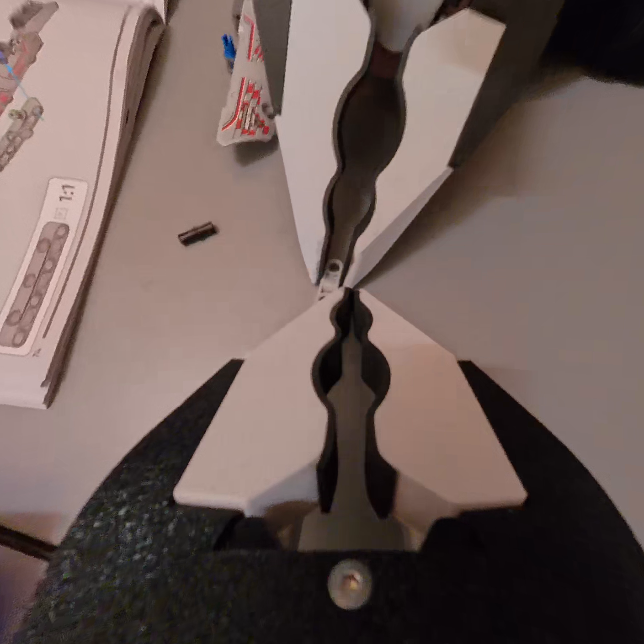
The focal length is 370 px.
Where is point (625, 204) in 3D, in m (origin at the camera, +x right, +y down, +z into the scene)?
(0.155, -0.060, 0.176)

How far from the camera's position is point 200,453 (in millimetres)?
74

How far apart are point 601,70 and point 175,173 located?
233 mm

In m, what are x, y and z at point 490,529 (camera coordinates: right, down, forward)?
(0.028, 0.034, 0.057)

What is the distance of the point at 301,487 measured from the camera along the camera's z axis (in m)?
0.068

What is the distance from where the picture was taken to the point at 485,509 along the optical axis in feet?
0.198

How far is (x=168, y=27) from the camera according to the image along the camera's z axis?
20.5 cm

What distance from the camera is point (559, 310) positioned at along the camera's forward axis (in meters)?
0.163

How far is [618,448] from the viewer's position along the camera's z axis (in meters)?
0.146

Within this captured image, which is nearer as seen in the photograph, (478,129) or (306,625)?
(306,625)

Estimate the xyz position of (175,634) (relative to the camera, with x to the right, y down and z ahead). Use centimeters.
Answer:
(-1.8, 3.9, 4.6)

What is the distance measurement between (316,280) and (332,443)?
9.8cm

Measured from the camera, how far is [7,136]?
18.0 cm

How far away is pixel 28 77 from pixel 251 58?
0.099 m

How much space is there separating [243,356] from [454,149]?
0.372 ft

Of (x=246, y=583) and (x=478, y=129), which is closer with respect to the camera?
(x=246, y=583)

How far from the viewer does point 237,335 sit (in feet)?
0.532

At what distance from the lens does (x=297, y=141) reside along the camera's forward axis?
0.430ft

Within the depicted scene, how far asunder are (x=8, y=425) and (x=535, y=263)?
0.769 feet

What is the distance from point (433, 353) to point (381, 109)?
0.496 feet
